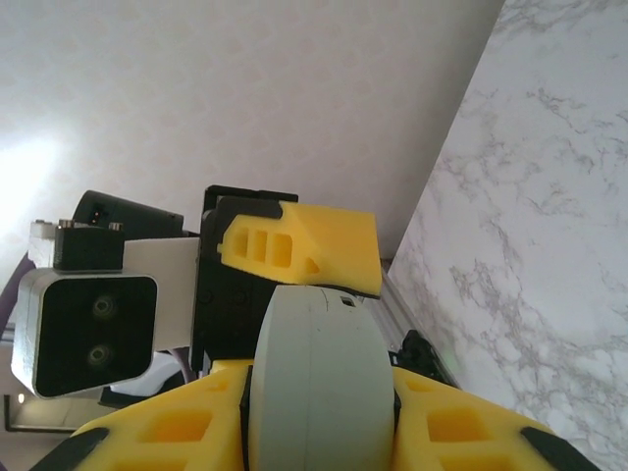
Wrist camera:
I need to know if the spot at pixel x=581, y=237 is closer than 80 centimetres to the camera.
Yes
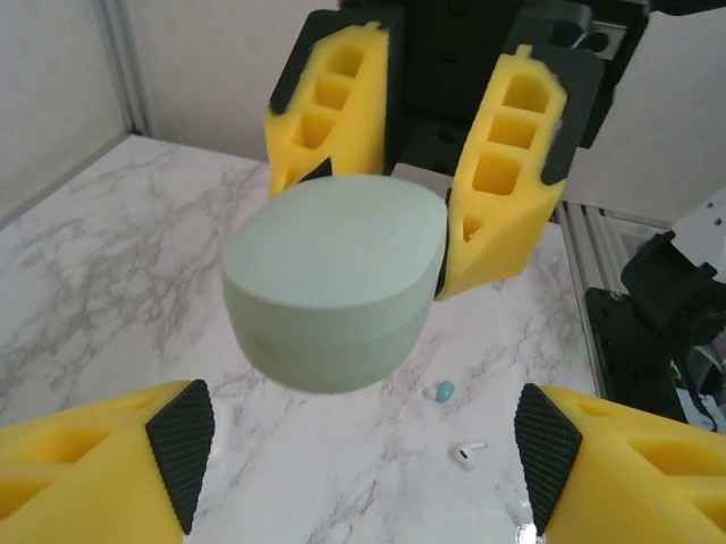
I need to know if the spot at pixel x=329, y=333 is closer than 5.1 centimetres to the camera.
No
